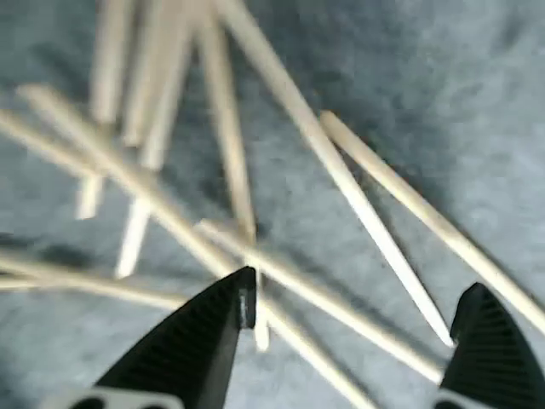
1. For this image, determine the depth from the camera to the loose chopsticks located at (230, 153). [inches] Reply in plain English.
The distance between the lens and the loose chopsticks located at (230, 153) is 4.9 inches.
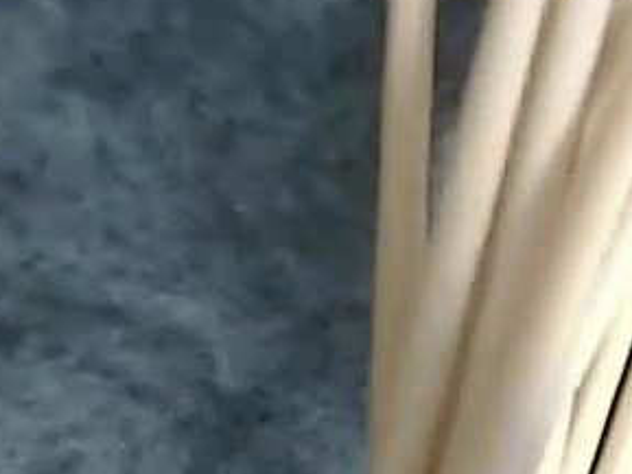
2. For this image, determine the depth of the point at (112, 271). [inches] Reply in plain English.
The distance between the lens and the point at (112, 271) is 5.2 inches.
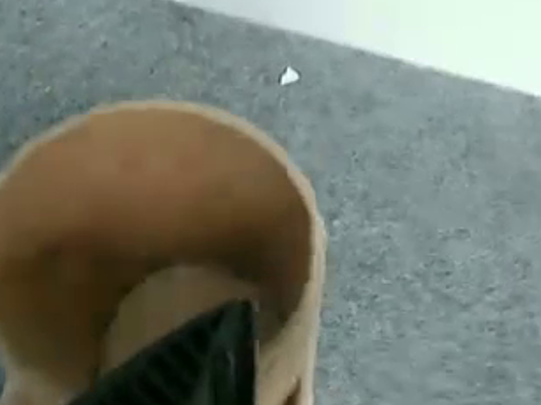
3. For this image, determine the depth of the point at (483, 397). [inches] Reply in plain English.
The distance between the lens and the point at (483, 397) is 13.8 inches.
